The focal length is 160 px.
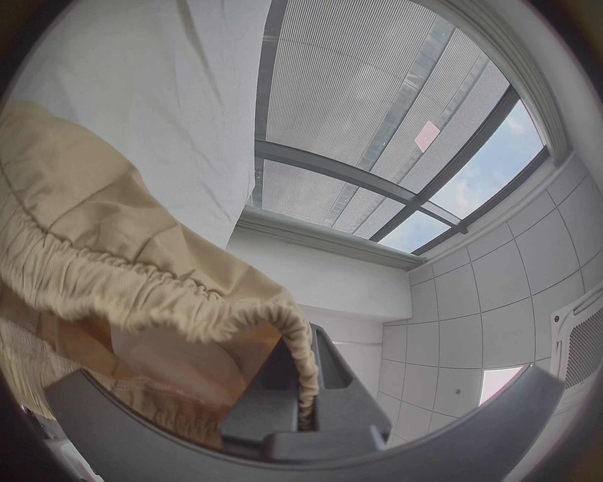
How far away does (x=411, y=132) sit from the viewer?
3.006ft

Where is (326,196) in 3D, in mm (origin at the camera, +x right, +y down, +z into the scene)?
(243, -436, 1547)

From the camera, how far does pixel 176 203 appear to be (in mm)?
468

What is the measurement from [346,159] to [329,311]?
1.769 meters

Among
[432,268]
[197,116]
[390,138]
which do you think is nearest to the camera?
[197,116]

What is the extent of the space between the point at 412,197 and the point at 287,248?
1547 millimetres

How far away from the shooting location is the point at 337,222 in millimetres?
1862

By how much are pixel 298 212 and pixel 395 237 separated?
1.320 metres

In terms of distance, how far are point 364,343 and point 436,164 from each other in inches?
108.22

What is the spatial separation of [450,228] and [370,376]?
8.622 ft

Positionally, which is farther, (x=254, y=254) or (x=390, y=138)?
(x=254, y=254)

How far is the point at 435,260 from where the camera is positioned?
1945mm

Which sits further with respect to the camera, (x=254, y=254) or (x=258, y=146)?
(x=254, y=254)

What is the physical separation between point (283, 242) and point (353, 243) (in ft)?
2.943

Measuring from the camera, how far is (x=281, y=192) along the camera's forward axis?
157.7 cm

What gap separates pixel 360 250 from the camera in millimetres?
2069

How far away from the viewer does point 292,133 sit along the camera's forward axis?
3.760 ft

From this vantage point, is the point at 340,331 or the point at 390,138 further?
the point at 340,331

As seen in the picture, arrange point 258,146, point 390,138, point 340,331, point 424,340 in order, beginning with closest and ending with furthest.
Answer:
1. point 390,138
2. point 258,146
3. point 424,340
4. point 340,331

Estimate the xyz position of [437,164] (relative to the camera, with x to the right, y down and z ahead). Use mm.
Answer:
(1181, -661, 1064)

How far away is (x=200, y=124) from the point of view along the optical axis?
0.440 m

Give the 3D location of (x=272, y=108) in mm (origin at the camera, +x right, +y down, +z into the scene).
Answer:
(-211, -965, 968)

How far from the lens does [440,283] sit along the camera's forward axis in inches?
69.28
